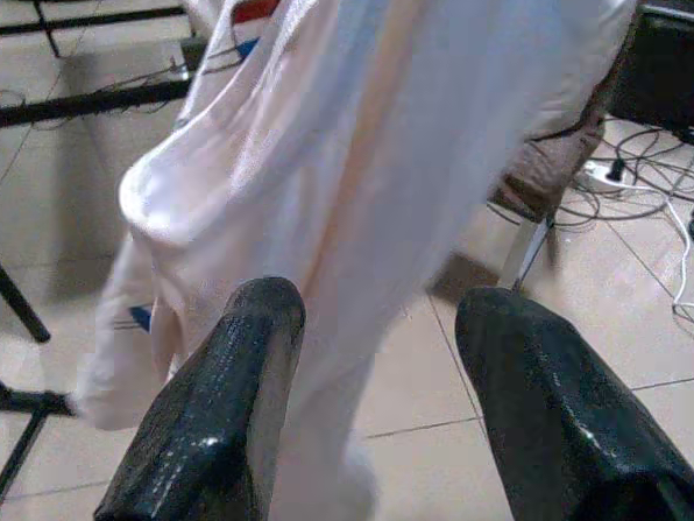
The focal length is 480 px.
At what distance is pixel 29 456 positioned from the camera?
30.27 inches

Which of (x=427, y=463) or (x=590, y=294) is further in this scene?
(x=590, y=294)

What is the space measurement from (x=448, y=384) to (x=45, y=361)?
759mm

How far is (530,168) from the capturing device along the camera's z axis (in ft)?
2.39

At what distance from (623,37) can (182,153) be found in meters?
0.66

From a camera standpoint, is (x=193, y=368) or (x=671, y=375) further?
(x=671, y=375)

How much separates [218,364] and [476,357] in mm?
53

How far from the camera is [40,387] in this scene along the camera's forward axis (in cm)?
84.8

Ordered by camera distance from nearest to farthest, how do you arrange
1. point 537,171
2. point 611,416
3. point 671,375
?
point 611,416
point 537,171
point 671,375

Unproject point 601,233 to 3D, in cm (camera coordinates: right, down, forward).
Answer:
(63.3, -6.7, 117.6)

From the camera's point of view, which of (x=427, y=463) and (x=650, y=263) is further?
(x=650, y=263)

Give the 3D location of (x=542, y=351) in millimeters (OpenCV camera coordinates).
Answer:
(29, 14, 71)

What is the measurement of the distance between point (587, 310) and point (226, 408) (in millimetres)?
1104

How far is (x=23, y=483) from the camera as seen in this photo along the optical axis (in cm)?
74.3

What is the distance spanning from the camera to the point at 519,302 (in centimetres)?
8.9

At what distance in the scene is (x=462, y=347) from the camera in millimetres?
103

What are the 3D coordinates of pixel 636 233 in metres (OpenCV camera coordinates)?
(0.722, -0.067, 1.179)

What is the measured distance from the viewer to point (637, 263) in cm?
111.3

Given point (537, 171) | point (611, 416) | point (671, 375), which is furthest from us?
point (671, 375)

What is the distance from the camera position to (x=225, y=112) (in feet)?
0.58

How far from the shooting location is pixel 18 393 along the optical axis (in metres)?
0.81

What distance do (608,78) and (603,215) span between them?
67.5 centimetres
